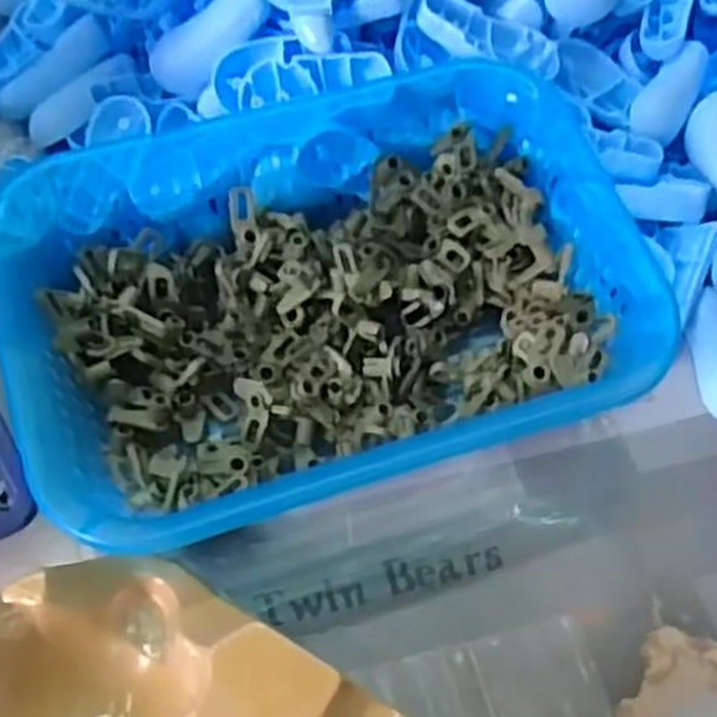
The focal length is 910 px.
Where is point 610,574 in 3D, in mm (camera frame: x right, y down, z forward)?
(106, 91, 365)

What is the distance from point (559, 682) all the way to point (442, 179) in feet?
0.763

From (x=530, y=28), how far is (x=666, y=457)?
21.7cm

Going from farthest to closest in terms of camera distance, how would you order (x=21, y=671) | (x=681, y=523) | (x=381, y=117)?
(x=381, y=117) → (x=681, y=523) → (x=21, y=671)

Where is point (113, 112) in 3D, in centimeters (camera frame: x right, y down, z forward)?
(-11.1, -10.9, 45.4)

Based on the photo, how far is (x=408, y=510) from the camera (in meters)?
0.385

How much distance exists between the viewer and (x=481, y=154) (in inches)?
17.25

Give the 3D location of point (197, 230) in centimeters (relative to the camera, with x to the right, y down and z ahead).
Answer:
(-7.3, -5.6, 44.6)

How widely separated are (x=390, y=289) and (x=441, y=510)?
98 mm

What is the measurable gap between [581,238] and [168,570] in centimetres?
22.6

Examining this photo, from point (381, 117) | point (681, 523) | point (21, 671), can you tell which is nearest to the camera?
point (21, 671)

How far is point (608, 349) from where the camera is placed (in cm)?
39.1

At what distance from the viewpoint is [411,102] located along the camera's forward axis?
17.88 inches

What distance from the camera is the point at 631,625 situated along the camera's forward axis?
1.155 feet

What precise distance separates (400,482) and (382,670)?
0.084m

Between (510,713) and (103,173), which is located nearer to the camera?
(510,713)

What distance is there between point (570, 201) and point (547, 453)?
11.3cm

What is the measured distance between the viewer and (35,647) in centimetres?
32.0

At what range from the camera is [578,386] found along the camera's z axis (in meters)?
0.374

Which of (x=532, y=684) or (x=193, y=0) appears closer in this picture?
(x=532, y=684)

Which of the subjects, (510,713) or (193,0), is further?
(193,0)

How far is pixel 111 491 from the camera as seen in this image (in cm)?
35.9

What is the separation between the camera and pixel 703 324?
41.9cm
